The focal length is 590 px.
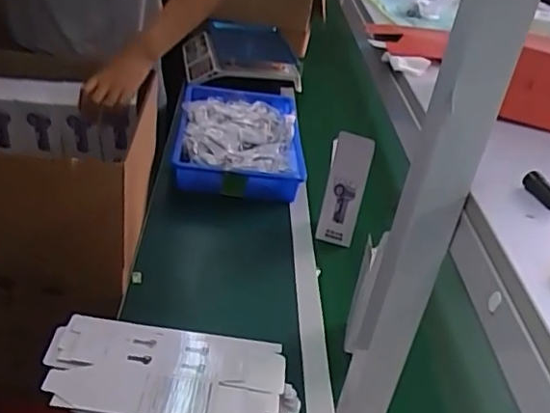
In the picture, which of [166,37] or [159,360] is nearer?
[159,360]

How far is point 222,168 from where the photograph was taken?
50.04 inches

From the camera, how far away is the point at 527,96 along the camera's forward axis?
1.964ft

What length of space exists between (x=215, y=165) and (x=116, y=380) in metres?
0.630

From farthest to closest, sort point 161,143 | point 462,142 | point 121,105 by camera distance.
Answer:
point 161,143
point 121,105
point 462,142

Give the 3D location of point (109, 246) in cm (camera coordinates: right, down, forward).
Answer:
(-26.2, 6.3, 93.2)

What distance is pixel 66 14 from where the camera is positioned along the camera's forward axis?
3.757 ft

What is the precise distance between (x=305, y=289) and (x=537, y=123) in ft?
1.793

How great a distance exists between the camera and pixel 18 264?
953 mm

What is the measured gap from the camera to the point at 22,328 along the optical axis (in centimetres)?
97.6

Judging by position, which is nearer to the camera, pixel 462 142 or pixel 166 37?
pixel 462 142

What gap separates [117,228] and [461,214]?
57.7cm

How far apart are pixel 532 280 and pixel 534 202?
106mm

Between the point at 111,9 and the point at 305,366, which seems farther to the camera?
the point at 111,9

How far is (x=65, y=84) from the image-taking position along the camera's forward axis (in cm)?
109.3

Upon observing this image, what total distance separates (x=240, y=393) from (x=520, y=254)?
0.448m

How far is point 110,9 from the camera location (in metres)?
1.123

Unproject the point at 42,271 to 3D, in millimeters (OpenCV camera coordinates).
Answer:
(-377, 106, 958)

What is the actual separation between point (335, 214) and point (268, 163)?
0.714 ft

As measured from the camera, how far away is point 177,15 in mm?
1208

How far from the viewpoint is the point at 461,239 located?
1.666ft

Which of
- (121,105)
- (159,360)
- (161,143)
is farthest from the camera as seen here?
(161,143)

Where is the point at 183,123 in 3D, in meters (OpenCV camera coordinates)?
(-0.215, -0.194, 1.391)
